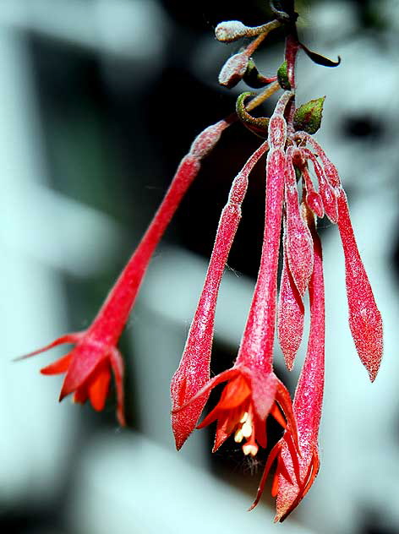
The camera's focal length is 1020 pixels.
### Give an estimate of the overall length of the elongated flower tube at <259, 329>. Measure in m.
0.063

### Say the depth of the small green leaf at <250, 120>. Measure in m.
0.184

